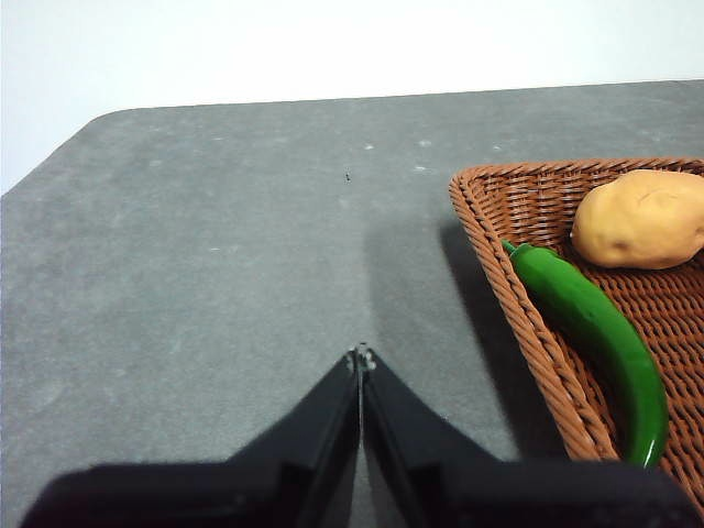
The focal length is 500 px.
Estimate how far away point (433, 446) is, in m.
0.08
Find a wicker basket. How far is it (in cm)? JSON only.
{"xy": [521, 202], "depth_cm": 37.3}
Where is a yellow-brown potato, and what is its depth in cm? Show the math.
Position in the image: (641, 220)
Endpoints: (636, 267), (640, 170)
Size in the image = sqrt((640 - 636)^2 + (267 - 170)^2) = 97 px
Actual size: about 6.4 cm
Distance from the camera = focal length * actual size / size in the image = 500 * 6.4 / 97 = 33.0 cm
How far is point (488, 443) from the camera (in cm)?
24.5
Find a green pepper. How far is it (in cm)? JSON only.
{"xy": [570, 301], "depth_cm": 27.6}
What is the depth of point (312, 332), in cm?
31.6
